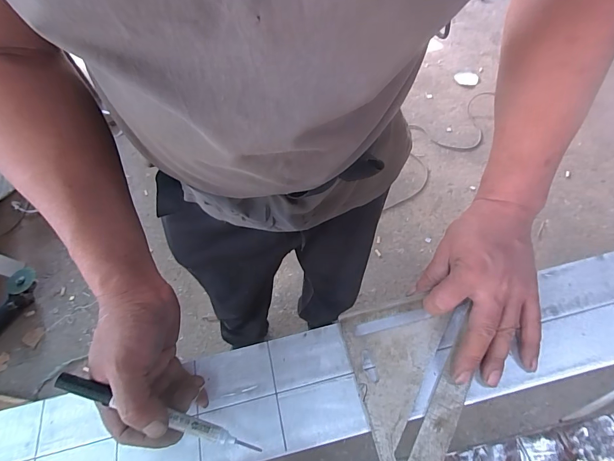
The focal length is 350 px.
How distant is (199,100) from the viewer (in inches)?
8.99

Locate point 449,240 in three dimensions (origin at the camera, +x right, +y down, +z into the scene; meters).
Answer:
(0.144, 0.010, 0.352)

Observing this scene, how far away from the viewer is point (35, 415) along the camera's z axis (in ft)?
1.094

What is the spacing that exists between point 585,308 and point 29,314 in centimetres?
174.8

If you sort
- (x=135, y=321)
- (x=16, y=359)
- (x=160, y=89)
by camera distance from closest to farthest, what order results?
1. (x=160, y=89)
2. (x=135, y=321)
3. (x=16, y=359)

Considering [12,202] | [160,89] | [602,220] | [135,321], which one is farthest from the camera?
[12,202]

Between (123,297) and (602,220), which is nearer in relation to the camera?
(123,297)

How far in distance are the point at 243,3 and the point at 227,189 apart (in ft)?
0.538

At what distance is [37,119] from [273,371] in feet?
1.001

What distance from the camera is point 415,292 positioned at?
0.364 meters

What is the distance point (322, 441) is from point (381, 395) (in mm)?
67

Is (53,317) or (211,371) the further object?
(53,317)

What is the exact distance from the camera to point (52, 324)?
1.339m

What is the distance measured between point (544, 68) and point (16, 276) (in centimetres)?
172.5

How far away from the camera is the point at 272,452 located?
309 millimetres

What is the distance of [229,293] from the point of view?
71.3 cm

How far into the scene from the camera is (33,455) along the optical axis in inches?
12.50

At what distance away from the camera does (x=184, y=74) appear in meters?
0.225

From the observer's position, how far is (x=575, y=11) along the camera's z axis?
282mm

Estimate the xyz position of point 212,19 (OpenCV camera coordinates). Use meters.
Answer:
(-0.054, -0.119, 0.195)

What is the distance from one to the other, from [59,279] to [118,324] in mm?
1477

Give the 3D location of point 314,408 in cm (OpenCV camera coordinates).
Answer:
(0.7, 16.5, 32.3)

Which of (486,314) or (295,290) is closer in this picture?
(486,314)
